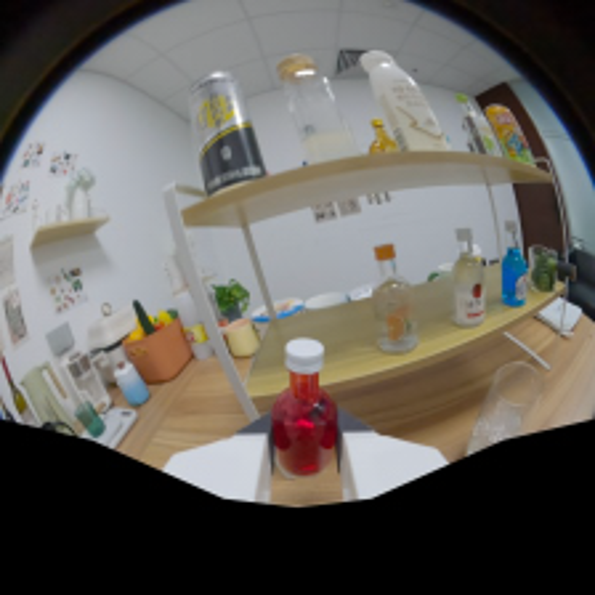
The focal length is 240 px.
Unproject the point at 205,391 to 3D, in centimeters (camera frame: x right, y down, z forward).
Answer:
(-22.0, 22.3, 49.6)

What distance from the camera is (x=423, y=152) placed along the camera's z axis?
128 millimetres

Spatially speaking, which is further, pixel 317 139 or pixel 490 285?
pixel 490 285

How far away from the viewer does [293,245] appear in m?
1.922

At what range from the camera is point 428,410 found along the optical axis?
10.97 inches

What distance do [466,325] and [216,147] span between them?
0.915ft

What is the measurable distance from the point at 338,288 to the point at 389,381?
1.655m

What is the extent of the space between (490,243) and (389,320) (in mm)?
2623

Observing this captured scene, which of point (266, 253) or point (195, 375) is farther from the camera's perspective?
point (266, 253)

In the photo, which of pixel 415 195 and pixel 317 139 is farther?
pixel 415 195

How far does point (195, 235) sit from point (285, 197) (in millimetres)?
1692

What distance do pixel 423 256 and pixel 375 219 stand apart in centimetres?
57.0

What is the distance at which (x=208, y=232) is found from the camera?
74.04 inches

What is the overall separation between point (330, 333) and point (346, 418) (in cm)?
17.3

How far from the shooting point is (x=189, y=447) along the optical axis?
1.042 feet

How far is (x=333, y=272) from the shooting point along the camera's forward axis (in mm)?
1968

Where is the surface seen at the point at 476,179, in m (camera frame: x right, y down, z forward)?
(0.266, -0.178, 0.226)

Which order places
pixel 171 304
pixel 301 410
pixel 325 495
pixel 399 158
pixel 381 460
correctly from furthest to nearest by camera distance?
pixel 171 304
pixel 325 495
pixel 399 158
pixel 301 410
pixel 381 460

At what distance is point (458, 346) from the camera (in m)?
0.172

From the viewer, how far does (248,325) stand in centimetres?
61.8

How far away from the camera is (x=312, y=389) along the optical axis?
0.100 metres

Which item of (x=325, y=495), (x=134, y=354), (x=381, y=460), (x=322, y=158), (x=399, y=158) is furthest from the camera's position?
(x=134, y=354)

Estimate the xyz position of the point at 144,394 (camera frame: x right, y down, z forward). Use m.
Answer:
(-0.408, 0.255, 0.481)
